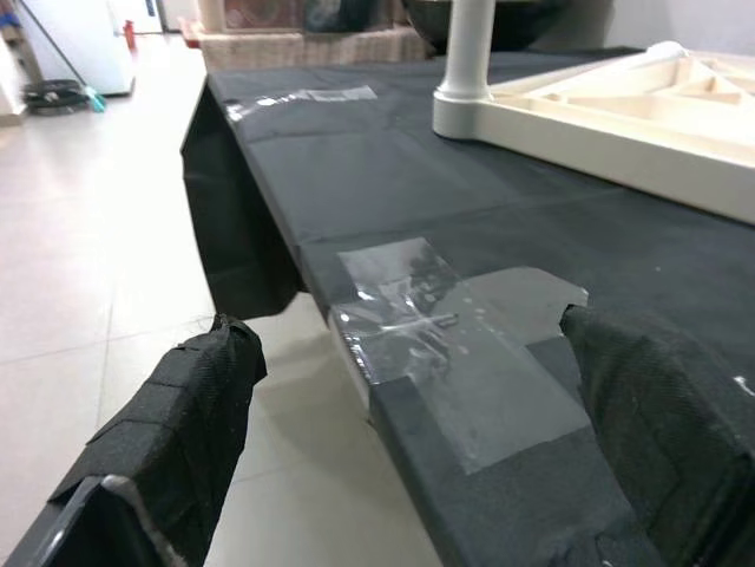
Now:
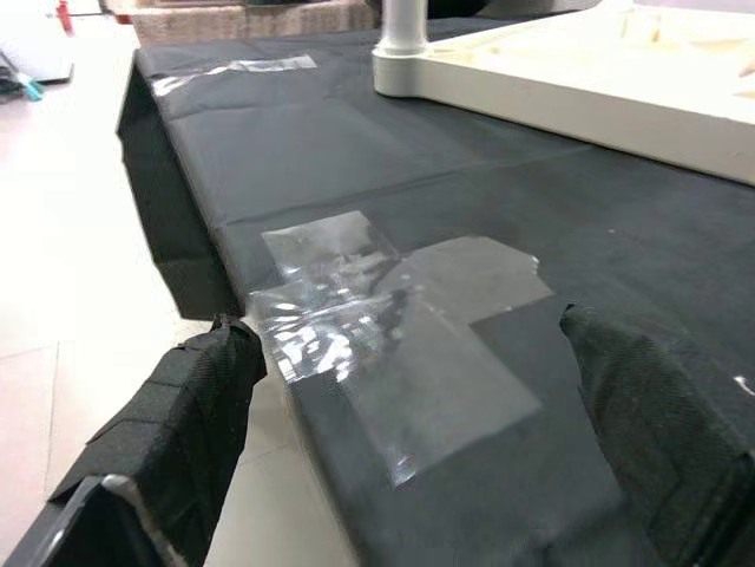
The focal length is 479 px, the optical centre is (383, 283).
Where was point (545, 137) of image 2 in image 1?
[594, 176]
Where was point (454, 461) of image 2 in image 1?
[516, 460]
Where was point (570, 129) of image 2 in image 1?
[618, 170]
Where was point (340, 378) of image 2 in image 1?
[414, 384]
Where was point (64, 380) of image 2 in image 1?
[111, 376]
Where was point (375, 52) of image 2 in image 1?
[436, 95]
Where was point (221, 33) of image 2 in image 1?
[280, 59]
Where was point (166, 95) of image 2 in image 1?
[240, 120]
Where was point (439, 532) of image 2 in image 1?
[504, 516]
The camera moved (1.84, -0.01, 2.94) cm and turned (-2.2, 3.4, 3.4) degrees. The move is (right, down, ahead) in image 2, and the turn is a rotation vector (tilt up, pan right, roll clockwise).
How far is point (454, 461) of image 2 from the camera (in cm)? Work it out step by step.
Match in image 1: (516, 460)
Lens distortion: small
Corrected for the turn = (516, 460) rotated by (2.2, -3.4, -3.4) degrees = (494, 430)
Shift in x = 494 - 454 = 40 px
Pixels from centre = 494 - 383 = 111 px
Depth = (focal length * move right - pixels from centre * move ahead) / shift = (479 * 1.84 - 111 * 2.94) / 40 = (881.36 - 326.34) / 40 = 555.02 / 40 = 13.9 cm
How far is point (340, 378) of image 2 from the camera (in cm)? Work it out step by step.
Match in image 1: (414, 384)
Lens distortion: small
Corrected for the turn = (414, 384) rotated by (2.2, -3.4, -3.4) degrees = (391, 364)
Shift in x = 391 - 340 = 51 px
Pixels from centre = 391 - 383 = 8 px
Depth = (focal length * move right - pixels from centre * move ahead) / shift = (479 * 1.84 - 8 * 2.94) / 51 = (881.36 - 23.52) / 51 = 857.84 / 51 = 16.8 cm
